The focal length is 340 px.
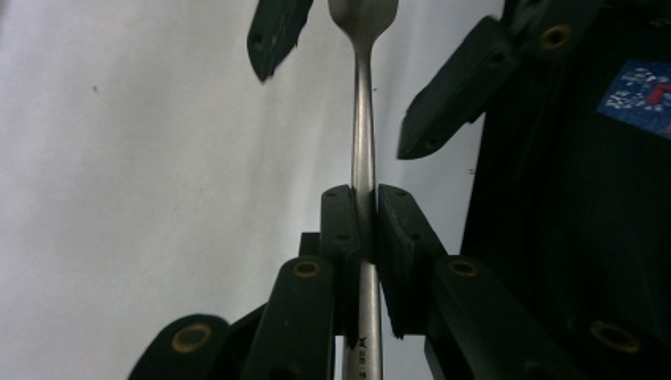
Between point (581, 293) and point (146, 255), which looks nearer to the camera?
point (146, 255)

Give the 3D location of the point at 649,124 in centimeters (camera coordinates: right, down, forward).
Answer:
(18.3, -3.9, 19.9)

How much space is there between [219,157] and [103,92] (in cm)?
6.3

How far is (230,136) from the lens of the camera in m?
0.169

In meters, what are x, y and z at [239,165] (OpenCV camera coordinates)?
(-0.047, -0.012, 0.169)

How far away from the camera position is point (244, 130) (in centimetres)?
17.0

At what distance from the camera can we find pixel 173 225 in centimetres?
16.5

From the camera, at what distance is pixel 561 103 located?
0.229 metres

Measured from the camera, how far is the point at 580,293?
202mm

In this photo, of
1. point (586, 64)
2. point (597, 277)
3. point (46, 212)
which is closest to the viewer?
point (46, 212)

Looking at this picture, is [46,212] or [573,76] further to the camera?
[573,76]

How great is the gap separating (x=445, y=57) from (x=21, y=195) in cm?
21.9

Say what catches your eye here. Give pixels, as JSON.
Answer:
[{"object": "steel fork", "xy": [363, 119]}]

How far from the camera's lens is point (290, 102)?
6.82 inches

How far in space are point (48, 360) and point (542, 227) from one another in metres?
0.275

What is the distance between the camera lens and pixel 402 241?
0.239ft

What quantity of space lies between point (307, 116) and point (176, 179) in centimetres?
7.1

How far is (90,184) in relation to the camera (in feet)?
0.530
